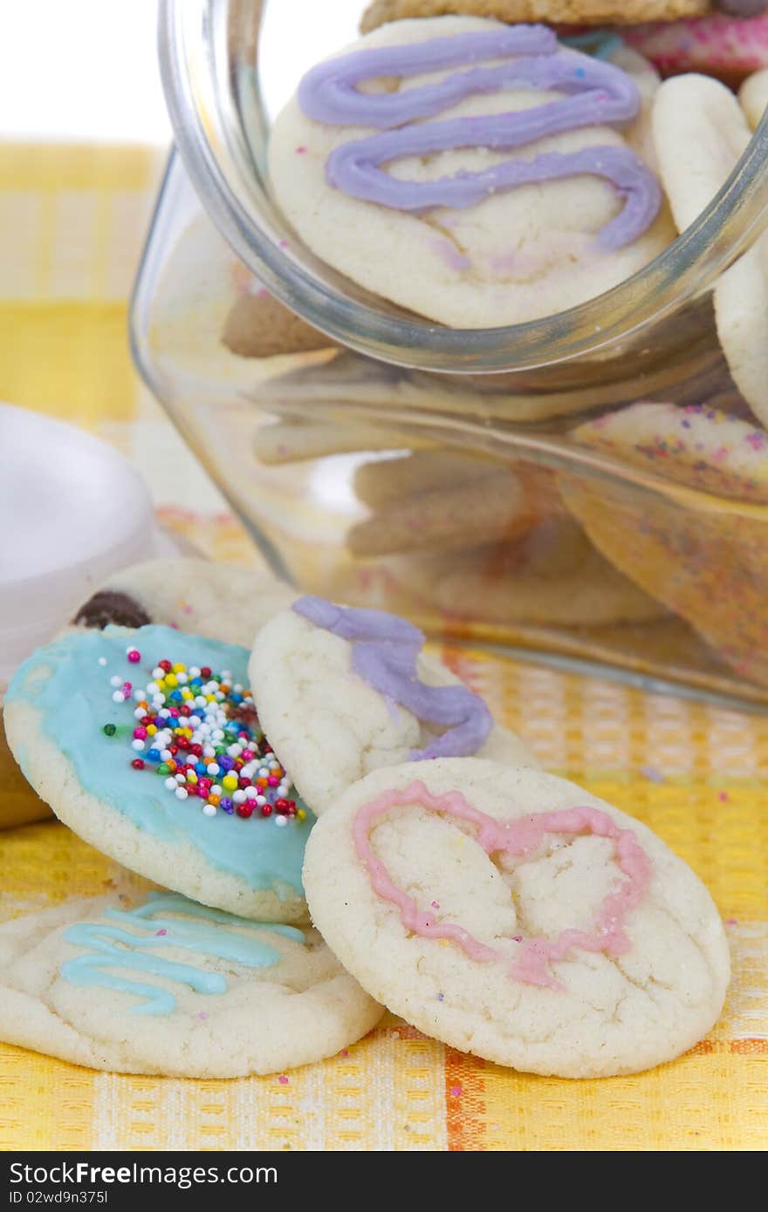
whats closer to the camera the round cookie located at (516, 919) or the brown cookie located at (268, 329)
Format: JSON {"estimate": "round cookie"}
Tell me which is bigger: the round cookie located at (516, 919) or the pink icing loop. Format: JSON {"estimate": "round cookie"}
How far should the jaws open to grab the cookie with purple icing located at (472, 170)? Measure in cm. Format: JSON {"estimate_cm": 7.3}
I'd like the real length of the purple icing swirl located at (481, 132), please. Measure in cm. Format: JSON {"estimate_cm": 6.4}
